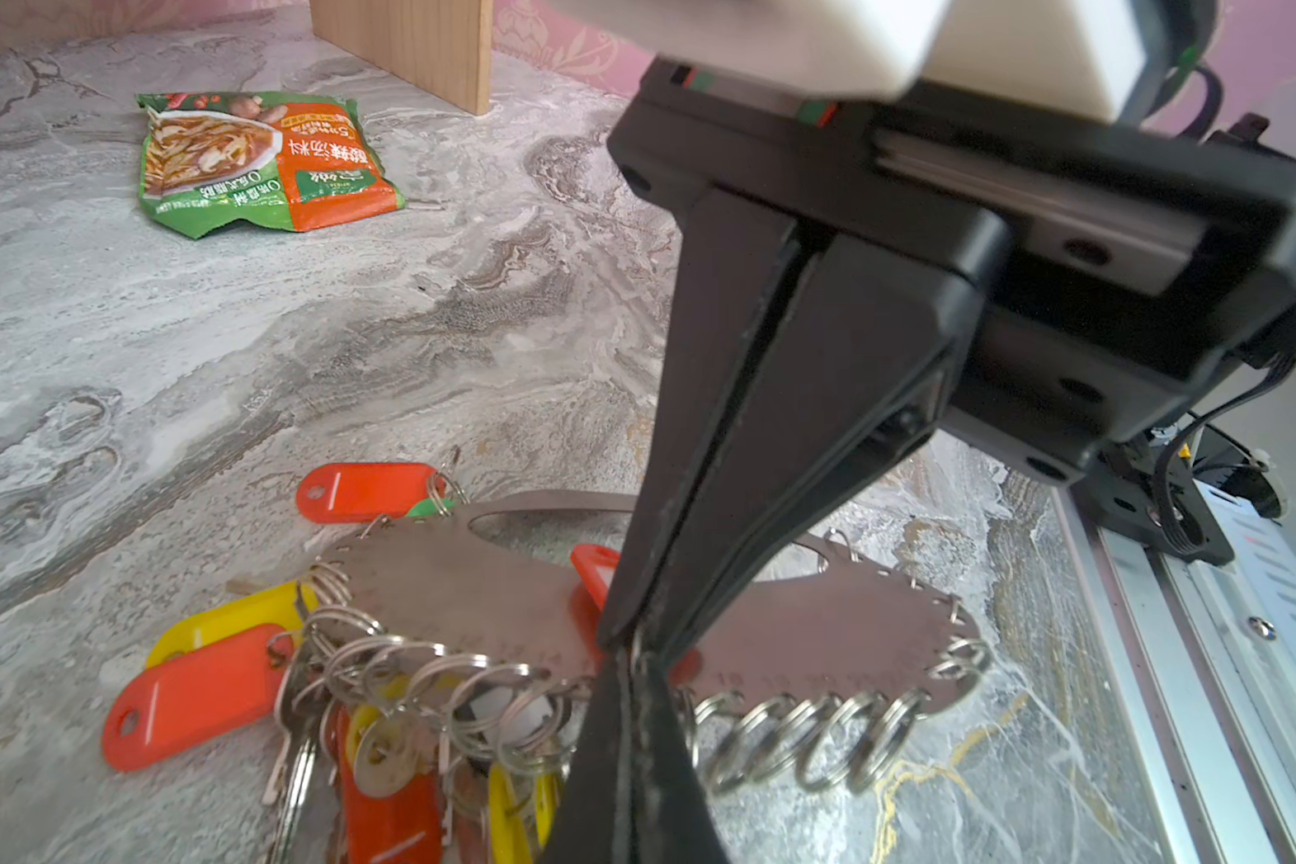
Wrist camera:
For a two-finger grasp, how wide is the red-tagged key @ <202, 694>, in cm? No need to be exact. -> Best guess: 2 centimeters.
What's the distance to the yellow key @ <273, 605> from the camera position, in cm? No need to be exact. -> About 16 centimeters from the camera.
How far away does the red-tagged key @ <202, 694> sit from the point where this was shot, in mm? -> It's about 144 millimeters away.
